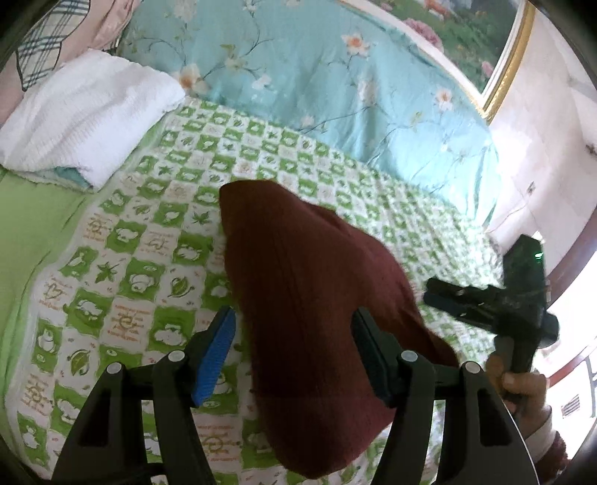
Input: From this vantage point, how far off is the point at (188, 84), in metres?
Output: Roughly 0.386 m.
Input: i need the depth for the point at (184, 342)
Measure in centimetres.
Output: 17.1 cm from the camera.
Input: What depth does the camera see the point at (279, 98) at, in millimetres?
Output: Its depth is about 453 mm.
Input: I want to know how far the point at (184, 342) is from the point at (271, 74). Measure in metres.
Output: Around 0.526 m.
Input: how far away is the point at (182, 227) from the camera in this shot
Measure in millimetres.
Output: Maybe 251 mm.
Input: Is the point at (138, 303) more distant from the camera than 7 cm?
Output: Yes.
